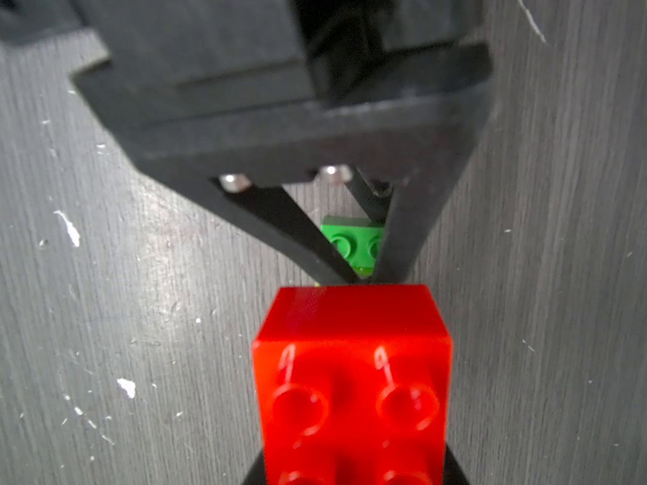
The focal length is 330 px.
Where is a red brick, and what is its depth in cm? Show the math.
Position in the image: (352, 383)
Opposite edges: (258, 403), (448, 400)
Size in the image = √((448 - 258)² + (403 - 400)²) = 190 px
Actual size ≈ 3.3 cm
Depth = focal length · actual size / size in the image = 330 · 3.3 / 190 = 5.7 cm
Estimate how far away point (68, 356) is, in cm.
15.8
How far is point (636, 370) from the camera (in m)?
0.175
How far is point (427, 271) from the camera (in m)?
0.157
